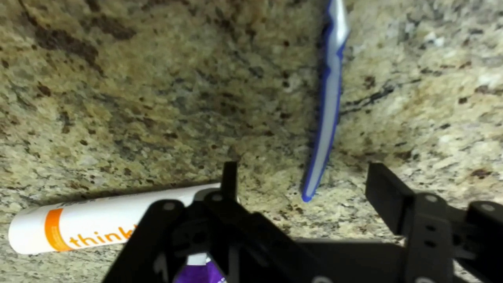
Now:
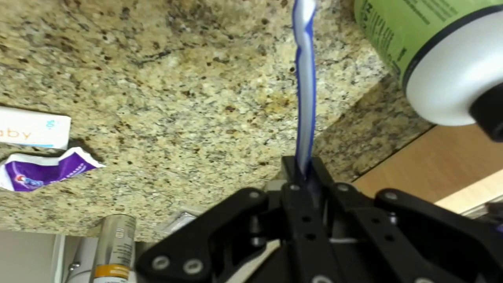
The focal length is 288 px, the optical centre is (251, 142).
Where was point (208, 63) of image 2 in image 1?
[462, 100]
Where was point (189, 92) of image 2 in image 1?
[410, 153]
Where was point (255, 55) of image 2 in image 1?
out of view
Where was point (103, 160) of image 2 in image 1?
hidden
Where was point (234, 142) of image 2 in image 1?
hidden
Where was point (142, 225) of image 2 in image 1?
out of view
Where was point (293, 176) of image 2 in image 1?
on the gripper
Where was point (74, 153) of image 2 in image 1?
hidden
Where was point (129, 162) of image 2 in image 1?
hidden
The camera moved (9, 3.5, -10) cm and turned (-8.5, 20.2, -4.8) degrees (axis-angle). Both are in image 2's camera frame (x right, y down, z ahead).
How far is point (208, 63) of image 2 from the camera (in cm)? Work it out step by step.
Same point in image 1: (462, 100)
Lens distortion: small
With the camera's turn undone = (462, 100) rotated by (8.5, -20.2, 4.8) degrees = (341, 77)
Shift in x = 341 − 208 = 133 px
Pixels from centre = 341 − 251 = 90 px
Depth = (focal length × move right − pixels from centre × move ahead) ÷ shift = (288 × 9 − 90 × (-10)) ÷ 133 = (2592 − (-900)) ÷ 133 = 3492 ÷ 133 = 26.3 cm
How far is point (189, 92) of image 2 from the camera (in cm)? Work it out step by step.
Same point in image 1: (410, 153)
Lens distortion: small
With the camera's turn undone = (410, 153) rotated by (8.5, -20.2, 4.8) degrees = (296, 119)
Shift in x = 296 − 189 = 107 px
Pixels from centre = 296 − 251 = 45 px
Depth = (focal length × move right − pixels from centre × move ahead) ÷ shift = (288 × 9 − 45 × (-10)) ÷ 107 = (2592 − (-450)) ÷ 107 = 3042 ÷ 107 = 28.4 cm
